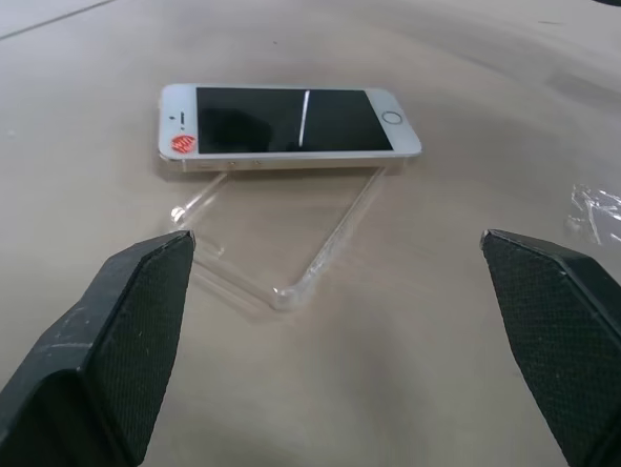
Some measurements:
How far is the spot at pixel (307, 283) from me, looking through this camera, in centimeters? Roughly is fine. 15
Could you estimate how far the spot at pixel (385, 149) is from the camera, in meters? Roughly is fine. 0.19
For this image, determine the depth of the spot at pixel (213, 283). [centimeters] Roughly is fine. 14
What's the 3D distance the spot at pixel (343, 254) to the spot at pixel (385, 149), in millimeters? 60
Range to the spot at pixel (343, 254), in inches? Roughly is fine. 6
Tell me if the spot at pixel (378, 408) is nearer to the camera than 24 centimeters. Yes.
